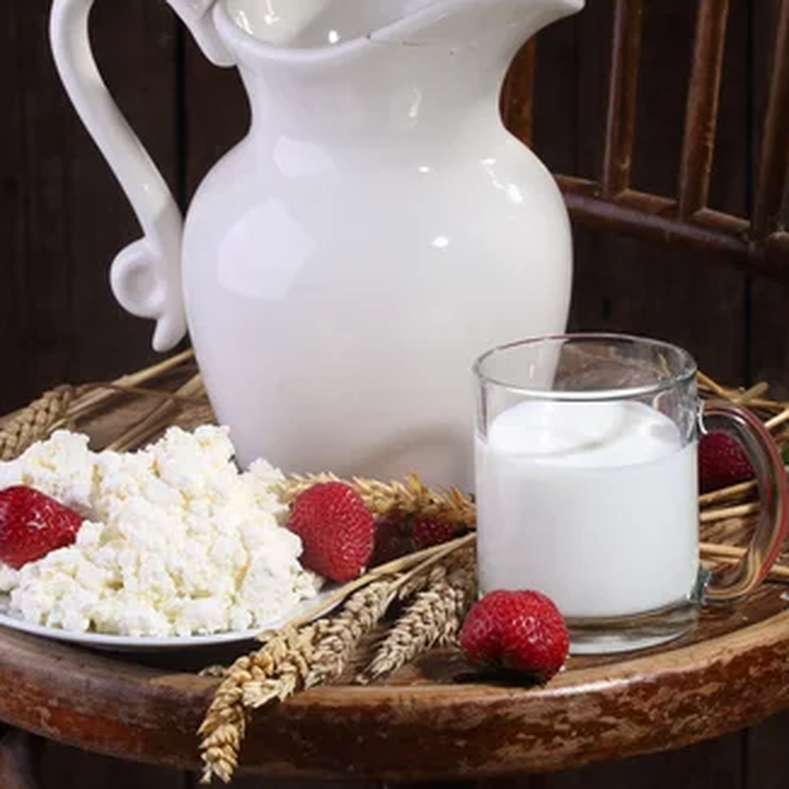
Query: What's the spatial distance between the red strawberry at 10,523 and the white ceramic pitcher at 347,199? (in metres) A rough figure will do.
Result: 0.21 meters
Query: how wide would u say the glass mug at 608,485 is
(in metres) A rough figure will do.
Result: 0.12 meters
Query: What's the distance from my viewpoint to the pitcher handle at 112,131? (in metres) A rough figure will do.
Result: 1.38 meters
Query: the depth at the red strawberry at 10,523? (in metres) A rough figure will do.
Result: 1.17 meters
